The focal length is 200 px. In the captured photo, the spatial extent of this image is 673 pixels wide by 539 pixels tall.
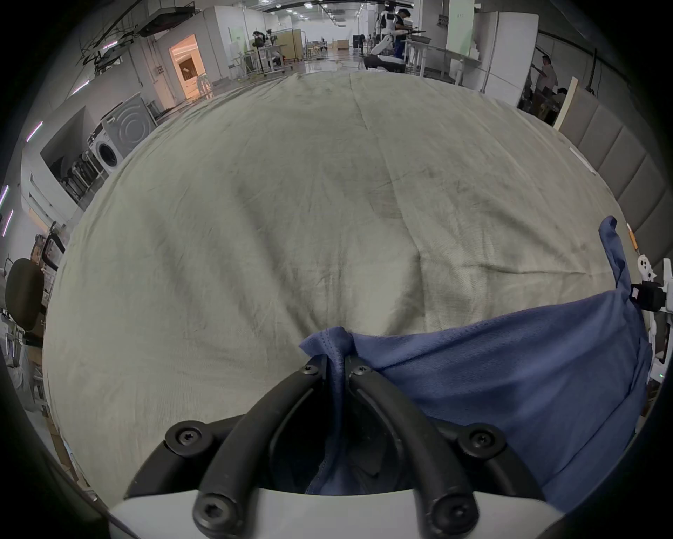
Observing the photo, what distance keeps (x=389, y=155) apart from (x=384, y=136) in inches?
1.78

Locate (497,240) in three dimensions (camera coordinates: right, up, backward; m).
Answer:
(0.130, 0.024, -0.126)

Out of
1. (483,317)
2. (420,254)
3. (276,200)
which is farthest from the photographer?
(276,200)

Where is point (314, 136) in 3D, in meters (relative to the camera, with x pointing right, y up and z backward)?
(-0.026, 0.158, -0.200)

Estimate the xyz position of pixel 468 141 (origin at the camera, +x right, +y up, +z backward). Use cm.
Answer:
(18.2, 17.7, -19.9)

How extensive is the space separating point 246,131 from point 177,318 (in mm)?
270

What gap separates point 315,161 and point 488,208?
0.169 metres

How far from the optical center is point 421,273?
11.7 centimetres

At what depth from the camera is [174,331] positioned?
10.7 centimetres

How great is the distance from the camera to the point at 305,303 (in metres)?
0.113

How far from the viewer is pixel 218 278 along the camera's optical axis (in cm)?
12.3

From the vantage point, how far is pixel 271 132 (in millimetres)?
217

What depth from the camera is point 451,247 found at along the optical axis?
4.91 inches

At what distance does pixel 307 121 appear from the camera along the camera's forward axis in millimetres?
225

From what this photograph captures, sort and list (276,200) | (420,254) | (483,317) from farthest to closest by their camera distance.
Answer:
(276,200)
(420,254)
(483,317)

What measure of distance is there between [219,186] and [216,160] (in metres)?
0.070

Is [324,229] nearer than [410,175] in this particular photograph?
Yes

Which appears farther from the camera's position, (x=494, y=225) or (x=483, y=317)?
(x=494, y=225)

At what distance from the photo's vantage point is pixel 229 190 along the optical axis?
16.5cm

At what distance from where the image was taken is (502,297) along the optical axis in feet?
0.348

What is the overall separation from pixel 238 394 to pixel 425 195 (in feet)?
0.637

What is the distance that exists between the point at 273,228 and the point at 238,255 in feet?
0.105
